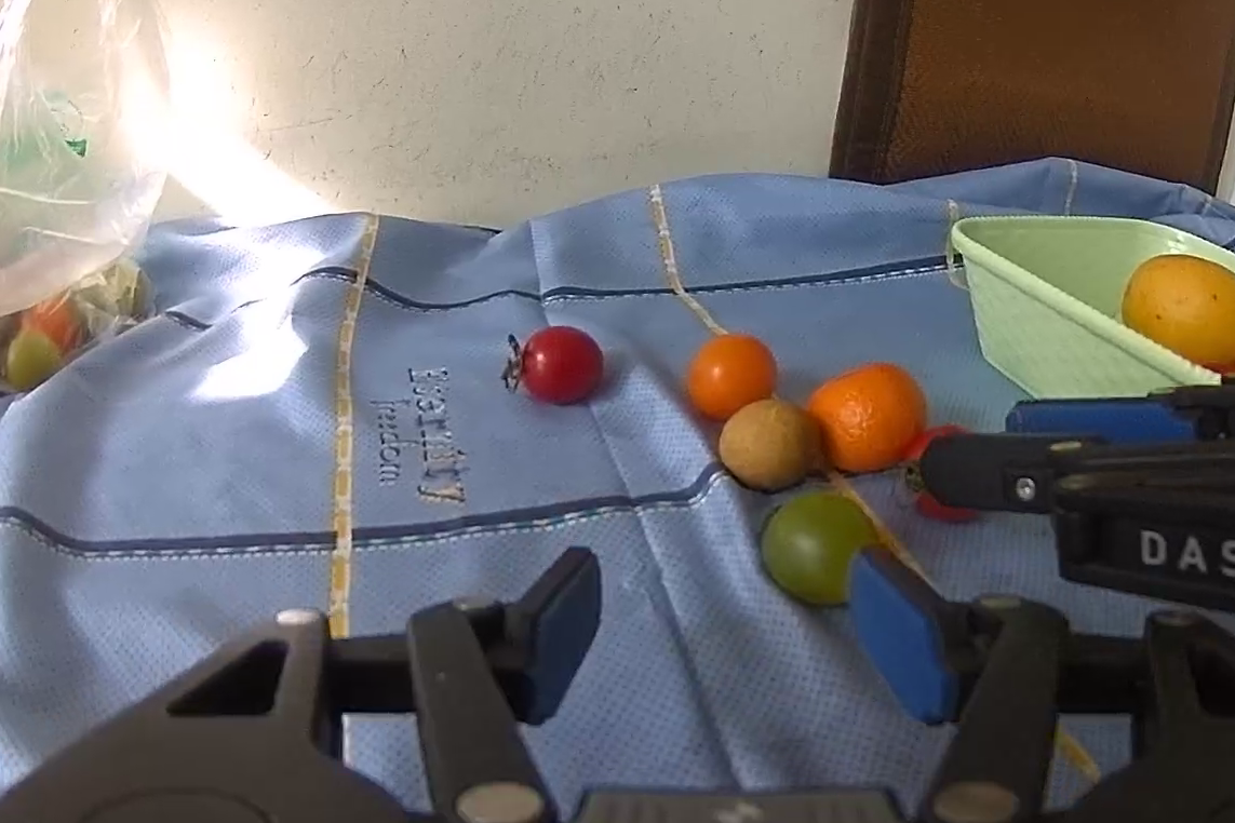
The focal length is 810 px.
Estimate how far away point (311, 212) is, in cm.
39.0
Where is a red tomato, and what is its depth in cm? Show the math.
Position in the image: (558, 363)
Edge pixels: (511, 358), (602, 371)
Size in the image = √((602 - 511)² + (371 - 358)²) = 92 px
Physical size ≈ 3.1 cm
Distance = focal length × physical size / size in the image = 810 × 3.1 / 92 = 27.3 cm
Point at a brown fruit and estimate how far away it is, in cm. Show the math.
Position in the image: (768, 442)
Edge pixels: (736, 478), (803, 412)
Size in the image = √((803 - 736)² + (478 - 412)²) = 94 px
Physical size ≈ 2.7 cm
Distance = focal length × physical size / size in the image = 810 × 2.7 / 94 = 23.3 cm
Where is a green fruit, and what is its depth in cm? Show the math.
Position in the image: (810, 543)
Edge pixels: (789, 593), (842, 496)
Size in the image = √((842 - 789)² + (593 - 496)²) = 111 px
Physical size ≈ 2.7 cm
Distance = focal length × physical size / size in the image = 810 × 2.7 / 111 = 19.7 cm
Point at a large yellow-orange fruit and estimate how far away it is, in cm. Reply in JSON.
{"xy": [1189, 305], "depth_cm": 29.1}
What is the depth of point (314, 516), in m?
0.203
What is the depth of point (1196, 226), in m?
0.521
